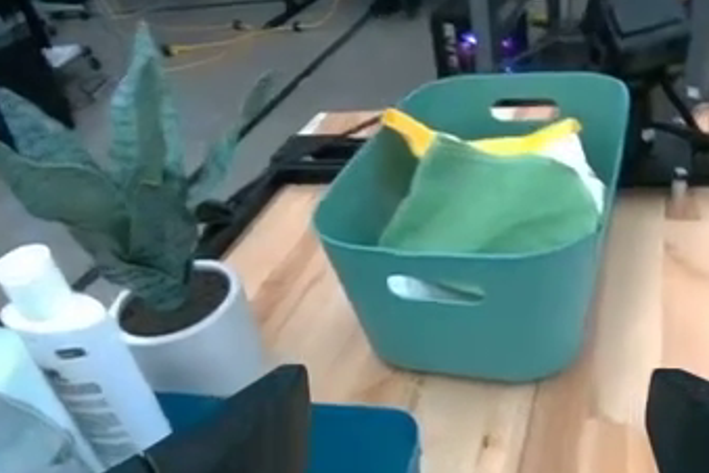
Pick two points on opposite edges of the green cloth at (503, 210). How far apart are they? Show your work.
Physical size ≈ 12.6 cm
Opposite edges: (410, 190), (592, 229)
Apparent size = √((592 - 410)² + (229 - 190)²) = 186 px
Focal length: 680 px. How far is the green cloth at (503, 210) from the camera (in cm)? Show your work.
Depth = focal length · physical size / apparent size = 680 · 12.6 / 186 = 46.1 cm
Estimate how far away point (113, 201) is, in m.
0.387
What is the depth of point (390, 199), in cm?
54.7
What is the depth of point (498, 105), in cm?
61.9
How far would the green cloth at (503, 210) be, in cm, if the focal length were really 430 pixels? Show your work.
Depth = focal length · physical size / apparent size = 430 · 12.6 / 186 = 29.1 cm
